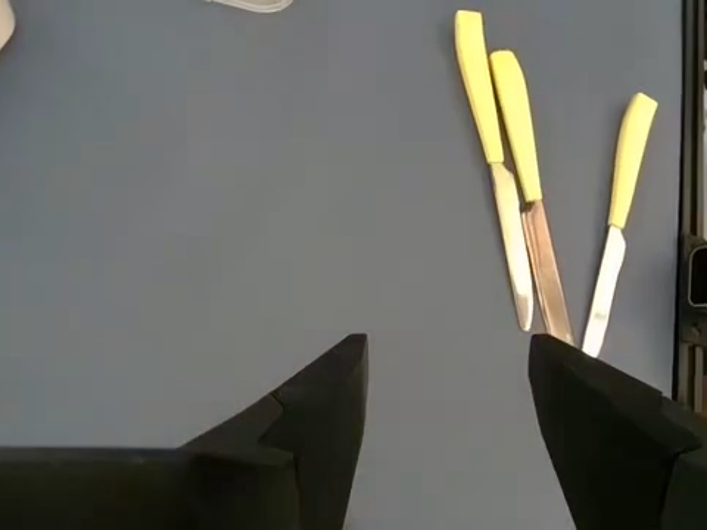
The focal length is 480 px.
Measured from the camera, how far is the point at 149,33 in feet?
0.921

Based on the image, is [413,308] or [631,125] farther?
[631,125]

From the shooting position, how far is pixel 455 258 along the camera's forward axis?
281 mm

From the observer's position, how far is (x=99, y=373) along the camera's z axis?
23.1 centimetres

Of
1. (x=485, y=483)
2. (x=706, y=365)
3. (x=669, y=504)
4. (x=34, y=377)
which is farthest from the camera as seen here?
(x=706, y=365)

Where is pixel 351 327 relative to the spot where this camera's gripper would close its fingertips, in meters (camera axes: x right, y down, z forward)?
(-0.022, 0.014, 0.151)

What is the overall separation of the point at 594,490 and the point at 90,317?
23.0 centimetres

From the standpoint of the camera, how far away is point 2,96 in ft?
0.840

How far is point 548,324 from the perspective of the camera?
0.281m

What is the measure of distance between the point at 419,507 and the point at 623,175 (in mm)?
252

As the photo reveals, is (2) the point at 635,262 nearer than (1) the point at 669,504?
No

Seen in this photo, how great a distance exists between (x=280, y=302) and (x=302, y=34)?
169 millimetres

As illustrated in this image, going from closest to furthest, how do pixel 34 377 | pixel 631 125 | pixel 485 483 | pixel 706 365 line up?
pixel 34 377 → pixel 485 483 → pixel 706 365 → pixel 631 125

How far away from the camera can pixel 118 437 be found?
0.226m

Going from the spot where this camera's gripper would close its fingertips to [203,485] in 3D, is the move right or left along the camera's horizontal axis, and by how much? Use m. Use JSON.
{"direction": "left", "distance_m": 0.033}

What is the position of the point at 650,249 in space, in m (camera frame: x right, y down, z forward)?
(0.208, -0.011, 0.314)

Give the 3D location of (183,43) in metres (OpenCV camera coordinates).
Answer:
(-0.096, -0.126, 0.283)

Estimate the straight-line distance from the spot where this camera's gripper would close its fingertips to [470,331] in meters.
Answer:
0.171

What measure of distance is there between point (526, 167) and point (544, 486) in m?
0.193

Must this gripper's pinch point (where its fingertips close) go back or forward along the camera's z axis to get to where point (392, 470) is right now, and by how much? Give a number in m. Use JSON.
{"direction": "forward", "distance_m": 0.137}

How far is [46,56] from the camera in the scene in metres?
0.266

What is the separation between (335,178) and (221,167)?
0.062 meters

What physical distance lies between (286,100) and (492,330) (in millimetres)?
182

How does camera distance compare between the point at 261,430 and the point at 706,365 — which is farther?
the point at 706,365

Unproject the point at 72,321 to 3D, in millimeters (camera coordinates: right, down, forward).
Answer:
(-130, 26, 235)

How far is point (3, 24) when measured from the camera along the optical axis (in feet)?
0.841

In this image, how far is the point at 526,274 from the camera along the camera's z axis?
0.283m
